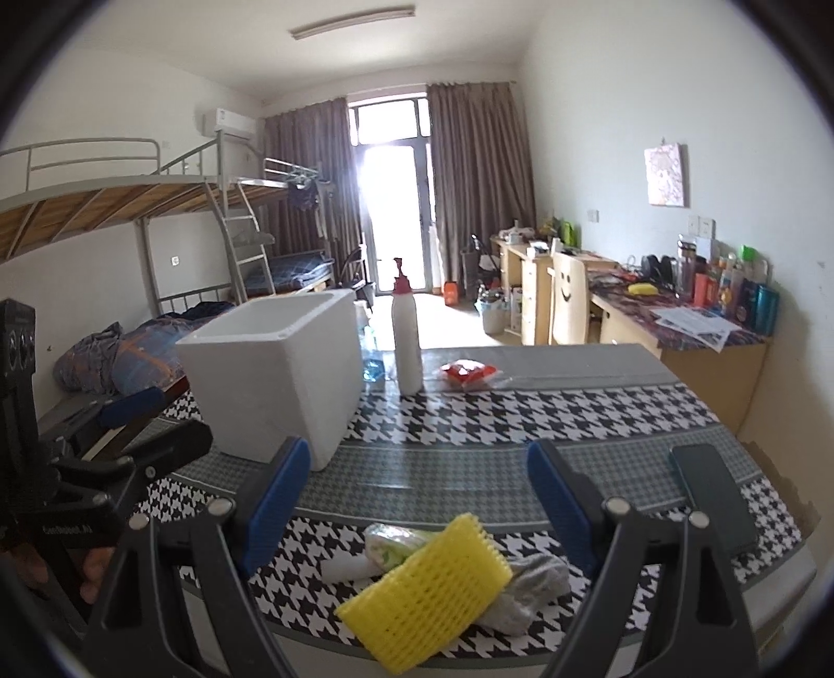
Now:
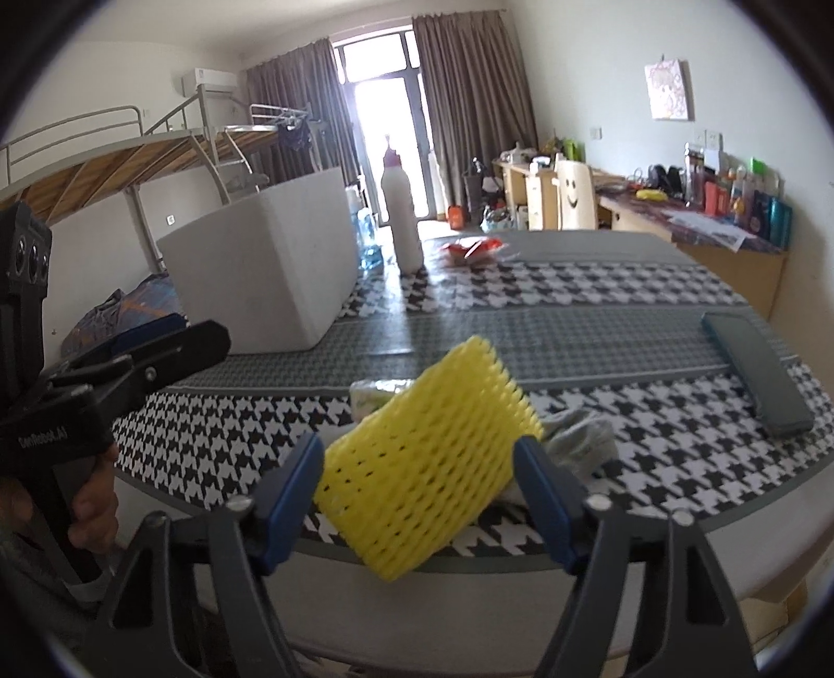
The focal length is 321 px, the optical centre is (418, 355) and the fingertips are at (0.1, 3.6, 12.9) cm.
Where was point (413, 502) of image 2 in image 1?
[417, 629]
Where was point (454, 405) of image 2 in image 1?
[449, 566]
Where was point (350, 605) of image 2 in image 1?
out of view
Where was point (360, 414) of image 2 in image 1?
[374, 557]
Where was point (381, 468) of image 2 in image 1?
[396, 612]
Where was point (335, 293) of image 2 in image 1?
[342, 416]
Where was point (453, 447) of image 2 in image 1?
[446, 594]
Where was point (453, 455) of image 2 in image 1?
[446, 598]
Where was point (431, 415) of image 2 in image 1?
[432, 574]
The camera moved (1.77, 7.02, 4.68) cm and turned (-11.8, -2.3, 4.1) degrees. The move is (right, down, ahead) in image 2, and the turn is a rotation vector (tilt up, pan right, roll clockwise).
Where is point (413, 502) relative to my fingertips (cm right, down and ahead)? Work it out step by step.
Match in image 1: (417, 629)
Lens distortion: too large to triangulate
Estimated depth ≈ 11.9 cm
Right of the camera ≈ -0.2 cm
Down from the camera ≈ 5.9 cm
From the fingertips = (right, down, depth) − fingertips = (-0.2, 5.9, 11.9) − (0.1, 3.6, 12.9) = (-0.3, 2.3, -1.0) cm
Between the fingers? no
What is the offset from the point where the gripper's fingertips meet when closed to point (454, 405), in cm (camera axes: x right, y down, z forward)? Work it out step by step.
Match in image 1: (449, 566)
Lens distortion: too large to triangulate
Estimated depth ≈ 13.8 cm
Right of the camera = (x − centre x) × depth / focal length = (454 − 418) × 13.8 / 321 = 1.5 cm
Down from the camera = (y − centre y) × depth / focal length = (405 − 355) × 13.8 / 321 = 2.1 cm
From the fingertips = (right, down, depth) − fingertips = (1.5, 2.1, 13.8) − (0.1, 3.6, 12.9) = (1.4, -1.5, 0.9) cm
Between the fingers? maybe
